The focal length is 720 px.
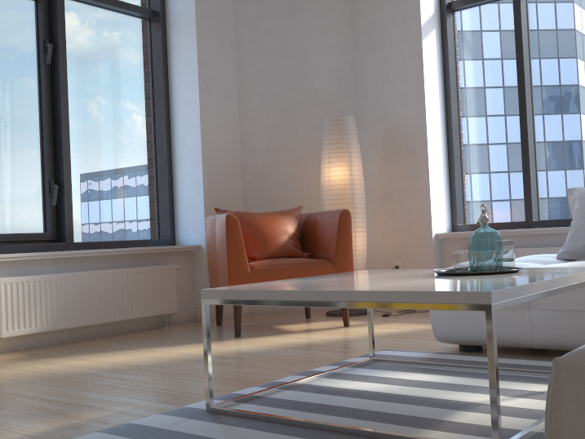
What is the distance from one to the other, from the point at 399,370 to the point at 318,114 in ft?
10.8

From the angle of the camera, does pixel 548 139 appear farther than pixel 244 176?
No

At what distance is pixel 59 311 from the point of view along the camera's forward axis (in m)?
4.63

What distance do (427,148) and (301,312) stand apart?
1.67 m

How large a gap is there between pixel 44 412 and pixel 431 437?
4.89ft

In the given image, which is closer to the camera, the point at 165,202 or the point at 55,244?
the point at 55,244

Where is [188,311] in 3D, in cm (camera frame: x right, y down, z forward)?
(-81, 71, 561)

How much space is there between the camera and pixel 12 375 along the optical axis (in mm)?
3598

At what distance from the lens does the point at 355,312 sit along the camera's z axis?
18.2 feet

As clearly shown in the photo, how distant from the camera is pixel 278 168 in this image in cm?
601

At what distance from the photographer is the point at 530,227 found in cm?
552

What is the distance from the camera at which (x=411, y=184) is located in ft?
19.0

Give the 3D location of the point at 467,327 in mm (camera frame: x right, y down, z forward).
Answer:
(853, 525, 3508)

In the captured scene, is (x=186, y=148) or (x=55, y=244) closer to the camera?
(x=55, y=244)

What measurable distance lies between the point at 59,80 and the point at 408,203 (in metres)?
2.79

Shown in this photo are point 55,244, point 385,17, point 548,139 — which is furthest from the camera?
point 385,17

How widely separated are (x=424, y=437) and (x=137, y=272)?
3.44 meters

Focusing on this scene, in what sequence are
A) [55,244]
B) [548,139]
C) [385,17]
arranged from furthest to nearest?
1. [385,17]
2. [548,139]
3. [55,244]

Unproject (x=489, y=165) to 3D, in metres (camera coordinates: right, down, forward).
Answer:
(1.60, -0.44, 5.86)

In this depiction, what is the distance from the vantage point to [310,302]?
2271mm

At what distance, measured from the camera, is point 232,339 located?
451 centimetres

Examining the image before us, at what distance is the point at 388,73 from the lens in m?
5.90

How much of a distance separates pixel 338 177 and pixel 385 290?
3.48 metres
